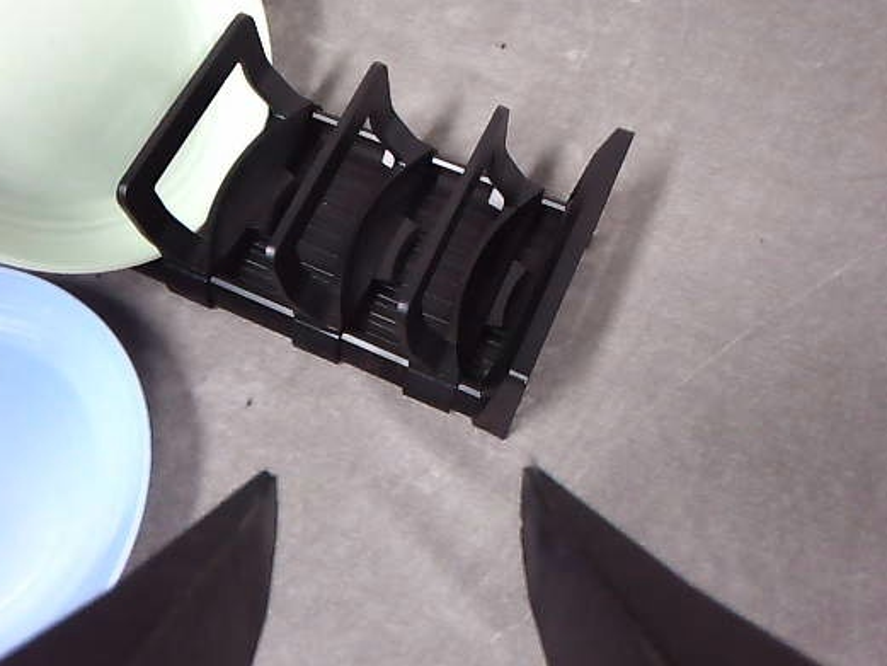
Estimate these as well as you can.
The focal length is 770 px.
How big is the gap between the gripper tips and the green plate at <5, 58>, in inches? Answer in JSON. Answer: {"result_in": 11.7}
